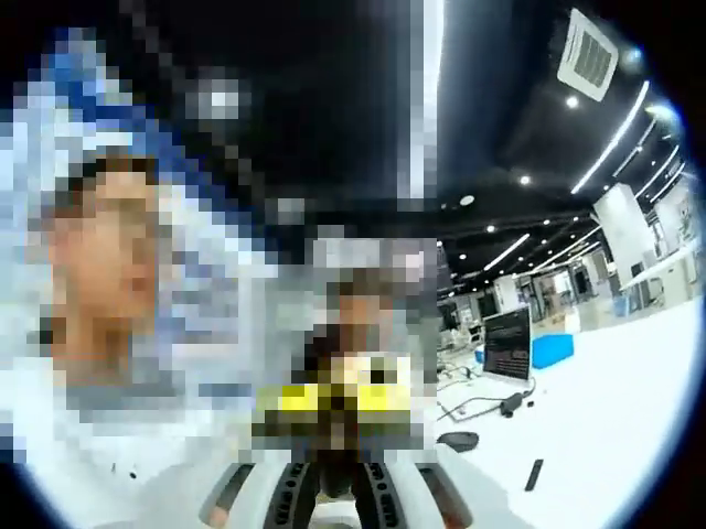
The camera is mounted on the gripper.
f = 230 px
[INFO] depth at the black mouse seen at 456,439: 38.2 cm
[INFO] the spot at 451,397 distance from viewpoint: 71.9 cm
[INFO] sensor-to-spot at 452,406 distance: 62.3 cm
